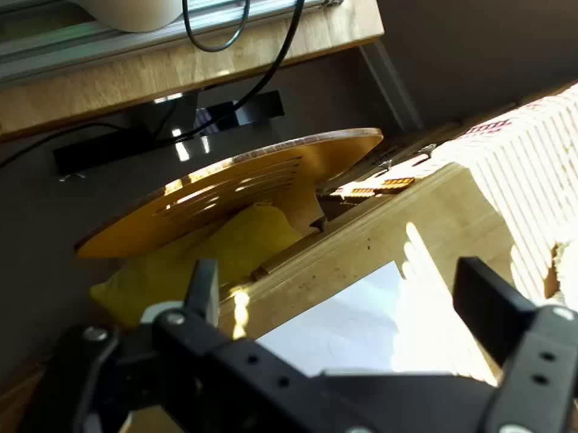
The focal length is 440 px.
Now determine: the table at pixel x=307, y=286 or the spot at pixel x=392, y=124, which is farther from the camera?
The spot at pixel x=392, y=124

The spot at pixel x=322, y=414 and the spot at pixel x=38, y=119: distance?
About 54.8 cm

Measure how far the spot at pixel x=474, y=317 and the table at pixel x=307, y=286 are from each other.
About 44.5 cm

The spot at pixel x=25, y=355 — depth?
About 118.9 cm

closer to camera: the spot at pixel x=208, y=181 or the spot at pixel x=322, y=414?
The spot at pixel x=322, y=414

Where along the depth axis is the spot at pixel x=38, y=119, counting from the camera?
About 50.6 cm

Give me the depth of the spot at pixel x=297, y=41.
About 57.9 cm

The spot at pixel x=297, y=41 from the spot at pixel x=25, y=355, distance?
About 115.0 cm

